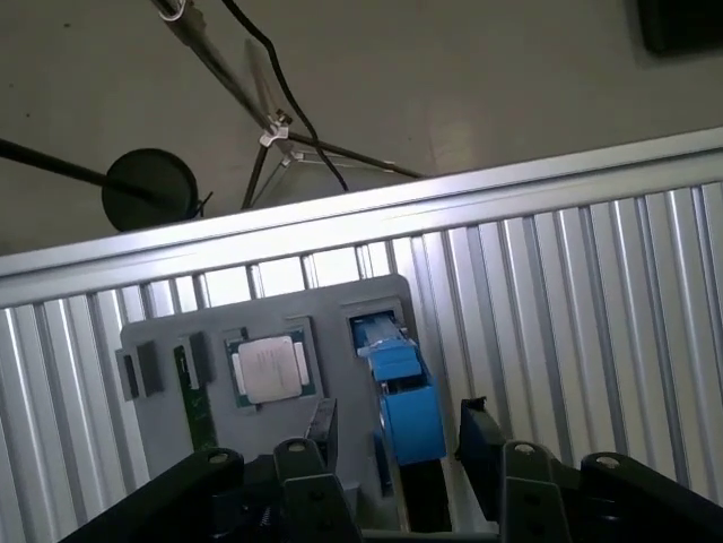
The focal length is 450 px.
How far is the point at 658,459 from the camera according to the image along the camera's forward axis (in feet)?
1.031

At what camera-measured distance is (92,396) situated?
12.57 inches

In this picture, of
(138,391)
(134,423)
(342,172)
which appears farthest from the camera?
(342,172)

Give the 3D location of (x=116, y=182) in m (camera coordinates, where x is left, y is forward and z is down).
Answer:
(0.552, 1.003, -0.215)

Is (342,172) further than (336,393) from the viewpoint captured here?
Yes

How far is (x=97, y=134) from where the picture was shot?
3.695ft

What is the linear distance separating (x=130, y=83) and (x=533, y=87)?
1.019m

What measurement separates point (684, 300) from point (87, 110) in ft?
4.305

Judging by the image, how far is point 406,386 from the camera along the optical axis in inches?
6.55

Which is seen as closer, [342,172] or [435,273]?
[435,273]

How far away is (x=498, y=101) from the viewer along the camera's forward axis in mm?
1110

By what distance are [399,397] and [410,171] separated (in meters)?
0.998

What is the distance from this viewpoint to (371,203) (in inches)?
12.54

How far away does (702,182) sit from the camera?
0.318m

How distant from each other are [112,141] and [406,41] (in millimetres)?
786

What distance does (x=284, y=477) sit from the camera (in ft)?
0.321

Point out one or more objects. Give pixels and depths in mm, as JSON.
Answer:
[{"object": "worktop", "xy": [588, 293], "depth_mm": 317}, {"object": "disk", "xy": [390, 356], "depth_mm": 171}, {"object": "grey holder", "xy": [158, 338], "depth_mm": 312}]

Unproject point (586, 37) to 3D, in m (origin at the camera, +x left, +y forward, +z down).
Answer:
(-0.566, 1.109, -0.601)
